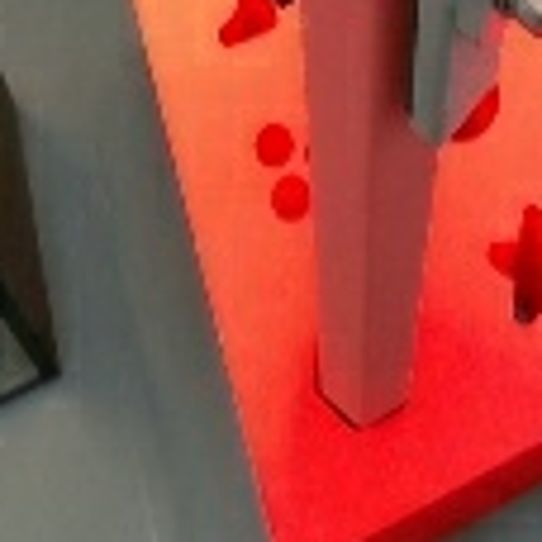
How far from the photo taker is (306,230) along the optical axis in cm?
27.7

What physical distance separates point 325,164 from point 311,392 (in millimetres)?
102

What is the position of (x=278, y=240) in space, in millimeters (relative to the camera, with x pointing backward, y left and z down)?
(-276, -3, -9)

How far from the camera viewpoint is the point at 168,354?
1.050 feet

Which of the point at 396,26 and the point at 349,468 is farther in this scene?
the point at 349,468

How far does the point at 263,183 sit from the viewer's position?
0.287 meters

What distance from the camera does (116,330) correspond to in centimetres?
32.7

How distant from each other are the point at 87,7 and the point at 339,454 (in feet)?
0.807

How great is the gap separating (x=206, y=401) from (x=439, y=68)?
0.206m

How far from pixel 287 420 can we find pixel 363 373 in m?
0.043

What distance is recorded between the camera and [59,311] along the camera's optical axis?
333 mm

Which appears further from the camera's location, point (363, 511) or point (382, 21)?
point (363, 511)

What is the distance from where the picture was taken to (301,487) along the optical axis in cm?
24.3

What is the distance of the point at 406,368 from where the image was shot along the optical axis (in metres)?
0.233

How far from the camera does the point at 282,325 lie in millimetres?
264

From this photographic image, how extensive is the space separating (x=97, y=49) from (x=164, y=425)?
16.0cm

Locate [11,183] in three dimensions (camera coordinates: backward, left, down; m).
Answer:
(-0.324, 0.110, -0.029)

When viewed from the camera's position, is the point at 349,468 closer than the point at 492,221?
Yes

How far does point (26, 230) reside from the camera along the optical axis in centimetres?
33.0

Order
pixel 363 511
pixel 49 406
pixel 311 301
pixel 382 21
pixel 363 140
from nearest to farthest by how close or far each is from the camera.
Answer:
pixel 382 21 → pixel 363 140 → pixel 363 511 → pixel 311 301 → pixel 49 406

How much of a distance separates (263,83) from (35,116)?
0.436 ft

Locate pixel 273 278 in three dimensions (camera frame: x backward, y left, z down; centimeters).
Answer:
(-27.1, -0.1, 0.2)

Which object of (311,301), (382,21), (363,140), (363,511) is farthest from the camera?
(311,301)
